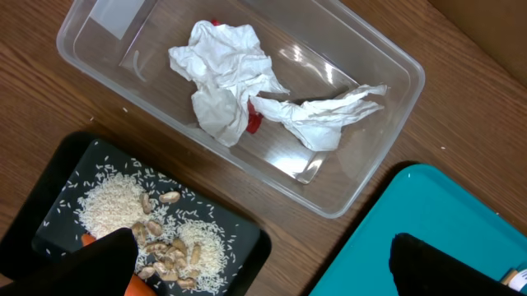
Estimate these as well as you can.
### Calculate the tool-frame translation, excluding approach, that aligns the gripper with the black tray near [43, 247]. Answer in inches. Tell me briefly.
It's 10.9 in left and 7.2 in down.

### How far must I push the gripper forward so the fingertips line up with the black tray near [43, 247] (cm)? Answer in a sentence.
Moving straight along its axis, the tool tip reaches the level of the black tray near [43, 247] after 17.0 cm.

